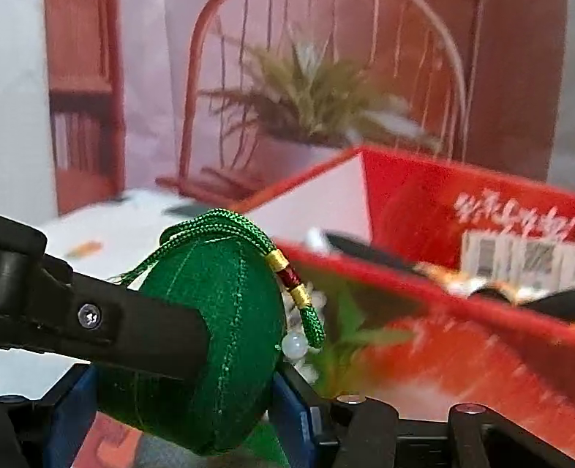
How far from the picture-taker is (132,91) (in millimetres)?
837

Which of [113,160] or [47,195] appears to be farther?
[47,195]

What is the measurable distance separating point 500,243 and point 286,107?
0.399 m

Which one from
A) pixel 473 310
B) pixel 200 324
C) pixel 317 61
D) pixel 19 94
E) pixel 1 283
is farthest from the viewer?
pixel 19 94

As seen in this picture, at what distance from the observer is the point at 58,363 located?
1.153 ft

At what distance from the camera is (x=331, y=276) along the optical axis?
24.2cm

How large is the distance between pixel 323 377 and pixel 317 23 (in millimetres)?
531

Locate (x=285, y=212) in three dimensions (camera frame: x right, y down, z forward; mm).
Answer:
(-1, -14, 343)

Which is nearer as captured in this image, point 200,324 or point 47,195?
point 200,324

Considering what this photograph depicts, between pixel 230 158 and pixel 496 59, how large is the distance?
1.326 ft

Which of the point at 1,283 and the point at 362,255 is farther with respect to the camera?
the point at 362,255

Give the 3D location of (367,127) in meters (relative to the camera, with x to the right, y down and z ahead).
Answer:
(0.105, -0.134, 0.687)

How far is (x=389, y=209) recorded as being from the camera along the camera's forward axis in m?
0.456

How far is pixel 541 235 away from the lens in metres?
0.396

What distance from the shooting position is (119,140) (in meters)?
0.876

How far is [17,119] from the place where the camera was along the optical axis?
1.057 m

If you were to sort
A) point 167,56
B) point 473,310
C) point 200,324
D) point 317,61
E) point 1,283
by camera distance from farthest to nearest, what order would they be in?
point 167,56
point 317,61
point 473,310
point 200,324
point 1,283

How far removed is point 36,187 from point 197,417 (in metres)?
1.149

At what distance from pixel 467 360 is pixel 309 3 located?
563 mm

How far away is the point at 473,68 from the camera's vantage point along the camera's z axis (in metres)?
0.601

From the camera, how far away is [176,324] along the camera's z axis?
0.392 feet

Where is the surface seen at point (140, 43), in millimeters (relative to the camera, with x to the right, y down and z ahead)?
(-222, -300, 797)

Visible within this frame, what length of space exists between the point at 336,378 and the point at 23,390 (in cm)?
21.0
